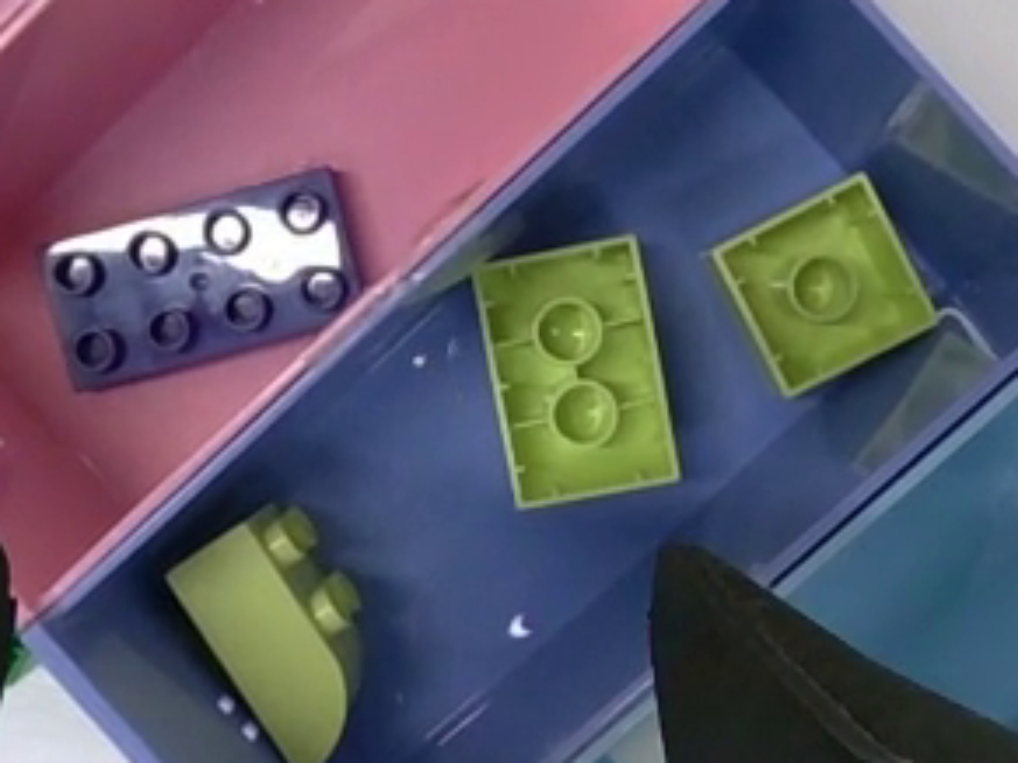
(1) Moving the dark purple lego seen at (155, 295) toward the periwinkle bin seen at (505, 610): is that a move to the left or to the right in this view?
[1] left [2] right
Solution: 2
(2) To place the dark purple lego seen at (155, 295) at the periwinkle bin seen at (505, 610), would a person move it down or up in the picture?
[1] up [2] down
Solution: 2
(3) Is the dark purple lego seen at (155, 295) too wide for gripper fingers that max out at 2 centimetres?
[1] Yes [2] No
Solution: 1
